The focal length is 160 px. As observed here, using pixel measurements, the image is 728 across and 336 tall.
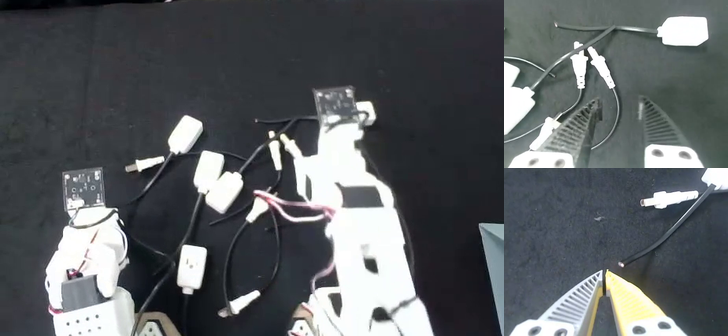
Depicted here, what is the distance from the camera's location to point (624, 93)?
0.628 ft

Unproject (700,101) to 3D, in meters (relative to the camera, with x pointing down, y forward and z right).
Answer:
(0.025, 0.192, 0.104)

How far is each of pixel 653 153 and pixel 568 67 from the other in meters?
0.148

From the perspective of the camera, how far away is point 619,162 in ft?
0.587

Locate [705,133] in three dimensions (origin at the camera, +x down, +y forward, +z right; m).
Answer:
(0.061, 0.186, 0.107)

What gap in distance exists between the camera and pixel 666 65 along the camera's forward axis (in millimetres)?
199

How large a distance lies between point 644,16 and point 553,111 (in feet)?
0.539

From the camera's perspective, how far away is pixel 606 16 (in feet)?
0.682

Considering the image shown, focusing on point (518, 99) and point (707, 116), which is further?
point (707, 116)

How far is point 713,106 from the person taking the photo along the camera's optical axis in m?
0.192

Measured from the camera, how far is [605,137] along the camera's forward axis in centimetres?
18.3

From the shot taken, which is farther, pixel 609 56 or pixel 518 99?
pixel 609 56

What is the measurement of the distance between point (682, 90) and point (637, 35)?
88 mm

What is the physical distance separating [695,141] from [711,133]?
0.022 metres

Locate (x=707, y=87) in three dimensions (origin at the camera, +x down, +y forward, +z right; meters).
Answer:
(0.008, 0.195, 0.115)

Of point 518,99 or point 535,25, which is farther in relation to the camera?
point 535,25

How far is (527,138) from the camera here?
0.180 m

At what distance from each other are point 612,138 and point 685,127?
3.39 inches

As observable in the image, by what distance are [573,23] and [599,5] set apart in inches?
1.63

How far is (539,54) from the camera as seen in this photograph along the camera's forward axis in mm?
197

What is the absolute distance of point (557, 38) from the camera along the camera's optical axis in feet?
0.660
